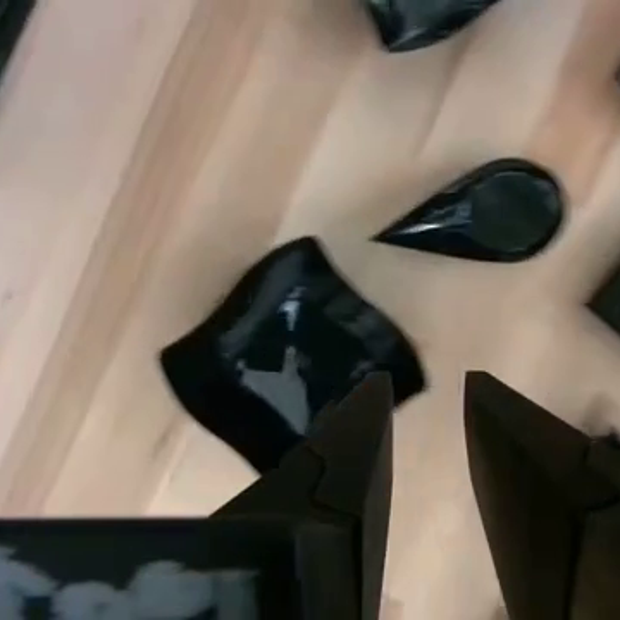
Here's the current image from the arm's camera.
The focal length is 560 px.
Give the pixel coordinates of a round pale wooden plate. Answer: I can't see the round pale wooden plate here.
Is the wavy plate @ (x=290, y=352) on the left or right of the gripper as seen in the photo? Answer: To line up with the wavy plate @ (x=290, y=352), the gripper must shift left.
